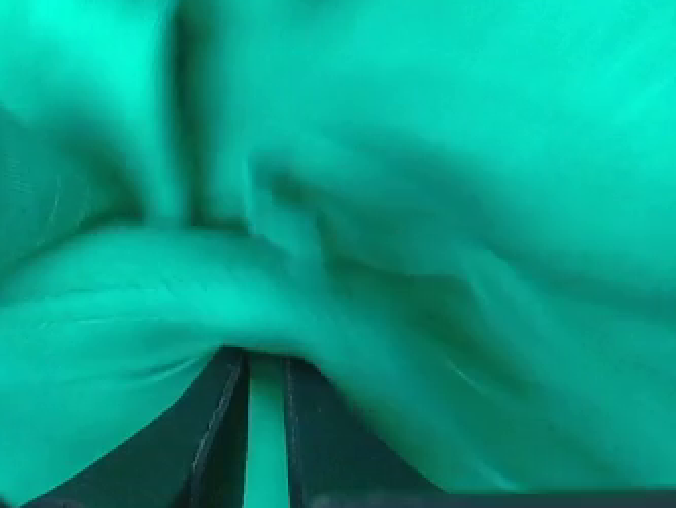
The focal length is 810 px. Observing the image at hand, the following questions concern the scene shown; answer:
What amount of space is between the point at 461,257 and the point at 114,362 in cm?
6.7

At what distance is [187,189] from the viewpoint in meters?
0.141

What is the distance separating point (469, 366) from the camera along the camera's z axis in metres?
0.136

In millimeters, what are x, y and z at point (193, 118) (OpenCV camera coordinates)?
(-25, -23, 139)

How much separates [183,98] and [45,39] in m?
0.028

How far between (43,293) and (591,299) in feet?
0.318

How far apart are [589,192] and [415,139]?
0.095 ft

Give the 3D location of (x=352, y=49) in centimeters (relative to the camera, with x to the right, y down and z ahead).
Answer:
(0.2, -3.4, 13.4)

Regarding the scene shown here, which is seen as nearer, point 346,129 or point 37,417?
point 346,129

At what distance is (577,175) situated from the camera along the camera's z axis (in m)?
0.129

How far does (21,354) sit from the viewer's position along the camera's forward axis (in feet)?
0.503

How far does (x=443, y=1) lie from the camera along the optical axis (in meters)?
0.130

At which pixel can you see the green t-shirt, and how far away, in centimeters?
(453, 7), 12.9 centimeters

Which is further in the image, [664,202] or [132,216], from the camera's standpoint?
[132,216]

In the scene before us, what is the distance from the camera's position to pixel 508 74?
0.129m

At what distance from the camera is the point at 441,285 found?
0.441ft

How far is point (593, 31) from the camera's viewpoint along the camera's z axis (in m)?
0.125

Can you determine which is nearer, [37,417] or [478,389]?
[478,389]
